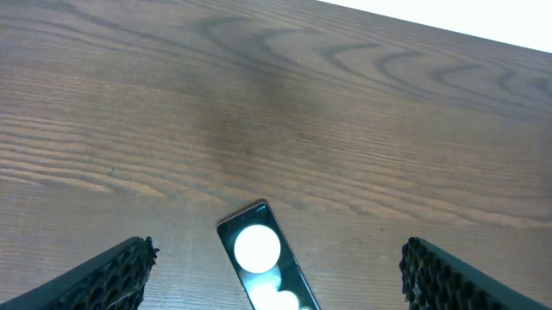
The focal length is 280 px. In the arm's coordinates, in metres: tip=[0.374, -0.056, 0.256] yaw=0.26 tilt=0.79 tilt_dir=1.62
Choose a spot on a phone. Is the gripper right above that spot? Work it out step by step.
Phone: at (271, 275)
Where the gripper would land: (231, 246)
Error right in the image ≈ 0.049 m
Error up in the image ≈ -0.034 m
Image right, in the arm's axes = (cos(yaw), sin(yaw)) = (cos(0.26), sin(0.26)) = (0.966, 0.257)
Image up, in the arm's axes = (-sin(yaw), cos(yaw)) = (-0.257, 0.966)
Move = error right × image right + error up × image up = 0.049 × (0.966, 0.257) + (-0.034) × (-0.257, 0.966) = (0.056, -0.020) m
Target = tip + move = (0.374, -0.056) + (0.056, -0.020) = (0.430, -0.076) m
Length of the move = √(0.056² + (-0.020)²) = 0.059 m
Lined up (within 0.02 m)? 0.059 ≥ 0.02, so no
